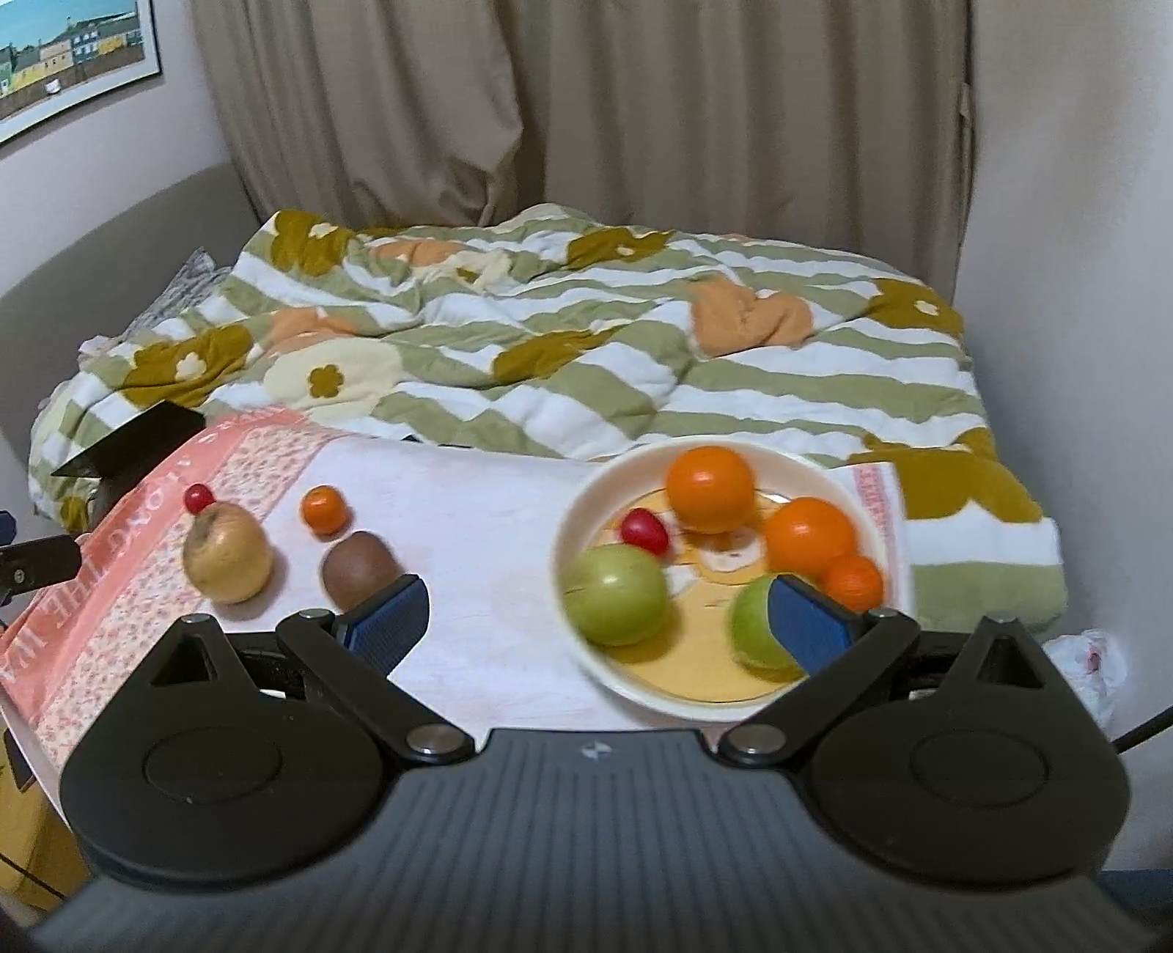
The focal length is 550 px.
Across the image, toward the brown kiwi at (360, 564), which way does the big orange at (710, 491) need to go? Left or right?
Left.

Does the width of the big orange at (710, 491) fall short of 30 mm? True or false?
False.

